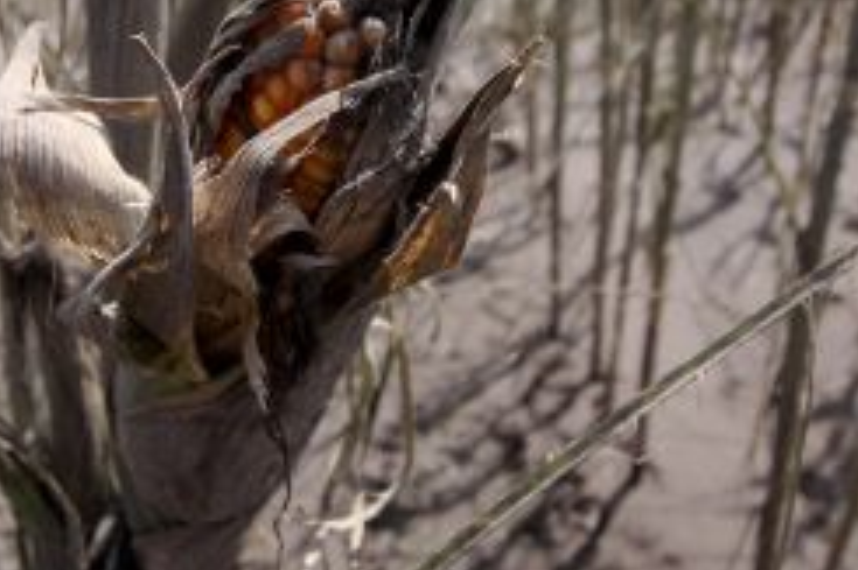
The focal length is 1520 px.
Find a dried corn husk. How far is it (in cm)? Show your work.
Location: (57, 166)
Opposite edges: (5, 71), (113, 257)
Apparent span = sqrt((113 - 5)^2 + (257 - 71)^2) = 215 px
Actual span: about 5.5 cm
Depth = focal length * actual span / apparent span = 1520 * 5.5 / 215 = 38.9 cm
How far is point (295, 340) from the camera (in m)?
0.407
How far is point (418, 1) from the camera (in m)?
0.403
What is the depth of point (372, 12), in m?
0.407
